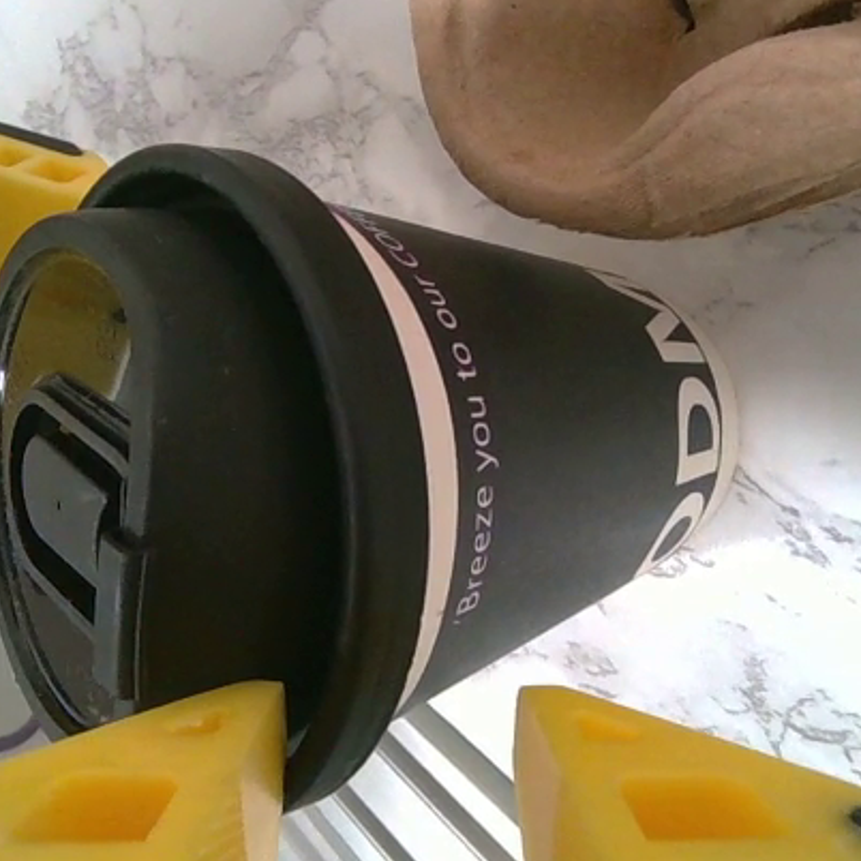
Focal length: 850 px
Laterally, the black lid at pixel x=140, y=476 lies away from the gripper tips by 2.7 centimeters left.
